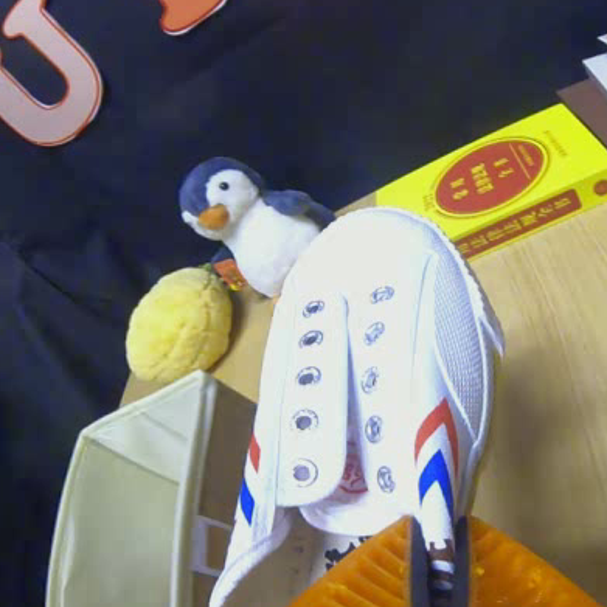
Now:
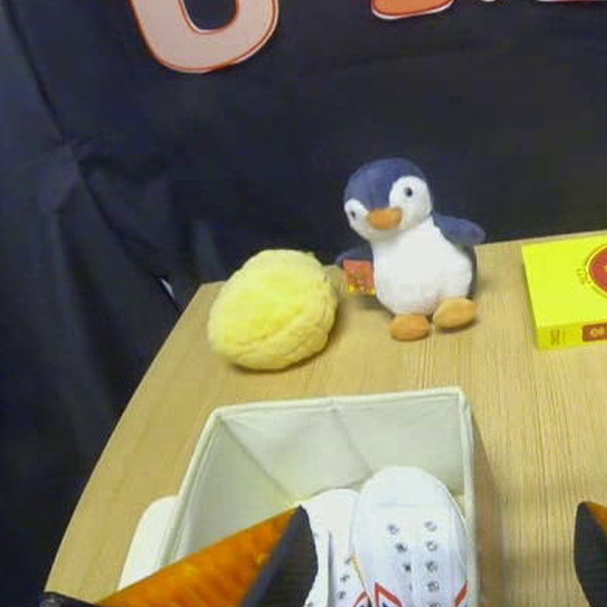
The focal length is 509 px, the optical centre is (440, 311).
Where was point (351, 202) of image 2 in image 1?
[184, 213]
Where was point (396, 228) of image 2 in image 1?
[229, 222]
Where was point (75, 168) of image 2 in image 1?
[17, 257]
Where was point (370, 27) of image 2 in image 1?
[175, 45]
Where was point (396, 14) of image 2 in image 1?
[187, 26]
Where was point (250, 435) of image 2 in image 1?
[115, 445]
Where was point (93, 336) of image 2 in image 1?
[90, 392]
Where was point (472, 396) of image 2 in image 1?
hidden
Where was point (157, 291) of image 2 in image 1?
hidden
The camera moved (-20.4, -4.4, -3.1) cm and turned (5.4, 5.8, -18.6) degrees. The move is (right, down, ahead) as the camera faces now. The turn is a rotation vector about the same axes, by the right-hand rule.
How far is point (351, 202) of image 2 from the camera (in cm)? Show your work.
Same point in image 1: (184, 213)
Lens distortion: too large to triangulate
Depth by eye: about 56.1 cm
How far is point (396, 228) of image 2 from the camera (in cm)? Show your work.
Same point in image 1: (229, 222)
Lens distortion: too large to triangulate
Depth by eye: about 56.4 cm
